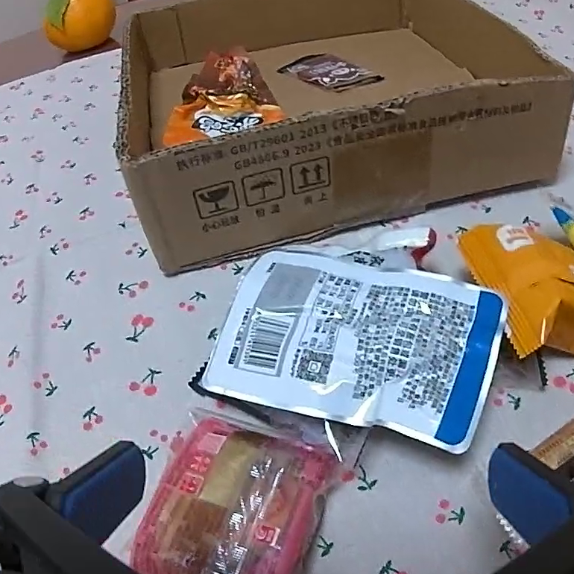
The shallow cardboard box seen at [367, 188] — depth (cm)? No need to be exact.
roughly 28 cm
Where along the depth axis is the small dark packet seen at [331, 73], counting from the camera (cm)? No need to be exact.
roughly 38 cm
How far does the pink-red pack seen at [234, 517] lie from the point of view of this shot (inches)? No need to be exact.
roughly 7 in
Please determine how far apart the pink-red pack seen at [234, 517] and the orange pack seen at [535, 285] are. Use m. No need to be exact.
roughly 0.15 m
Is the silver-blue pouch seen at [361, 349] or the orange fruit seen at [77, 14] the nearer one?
the silver-blue pouch
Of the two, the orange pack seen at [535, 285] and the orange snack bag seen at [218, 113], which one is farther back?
the orange snack bag
